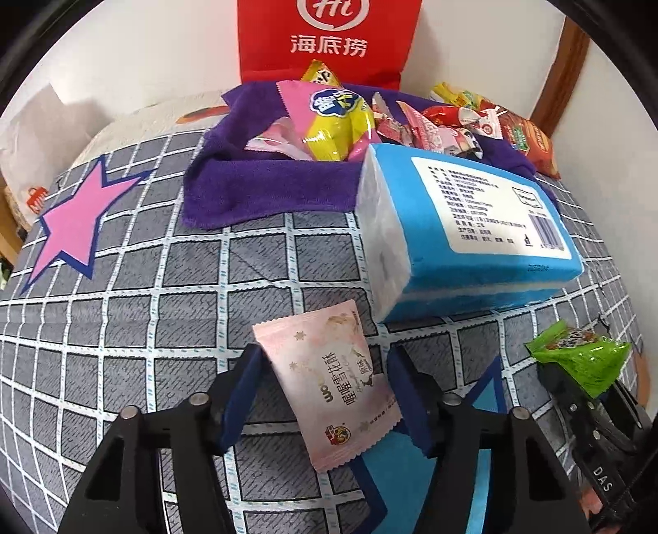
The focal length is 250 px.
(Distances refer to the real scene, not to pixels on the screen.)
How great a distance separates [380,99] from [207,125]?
0.641ft

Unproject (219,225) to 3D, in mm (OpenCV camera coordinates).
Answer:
(-70, -40, 155)

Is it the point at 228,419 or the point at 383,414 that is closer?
the point at 228,419

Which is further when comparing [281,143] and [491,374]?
[281,143]

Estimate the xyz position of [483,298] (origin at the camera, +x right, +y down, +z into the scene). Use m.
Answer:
(0.087, 0.007, 0.119)

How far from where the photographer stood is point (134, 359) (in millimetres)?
107

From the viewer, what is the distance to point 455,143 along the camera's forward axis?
16.9 cm

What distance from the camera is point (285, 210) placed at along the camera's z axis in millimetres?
163

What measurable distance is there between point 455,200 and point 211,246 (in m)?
0.143

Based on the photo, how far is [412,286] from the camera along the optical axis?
9.7 centimetres

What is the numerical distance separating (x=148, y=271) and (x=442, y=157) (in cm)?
19.5

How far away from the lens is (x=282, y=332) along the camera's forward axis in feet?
0.384

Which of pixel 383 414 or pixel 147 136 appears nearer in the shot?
pixel 383 414

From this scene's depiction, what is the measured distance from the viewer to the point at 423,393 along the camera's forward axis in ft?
0.254

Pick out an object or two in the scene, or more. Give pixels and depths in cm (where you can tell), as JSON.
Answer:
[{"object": "purple towel", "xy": [255, 189], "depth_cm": 14.7}, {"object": "red bag", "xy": [329, 41]}, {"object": "checked bedspread", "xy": [165, 288], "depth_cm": 13.0}, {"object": "pink packet", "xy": [329, 386], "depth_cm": 10.8}]

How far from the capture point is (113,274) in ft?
0.426

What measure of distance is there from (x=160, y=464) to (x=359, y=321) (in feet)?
0.427

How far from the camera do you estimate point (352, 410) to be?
0.346 ft
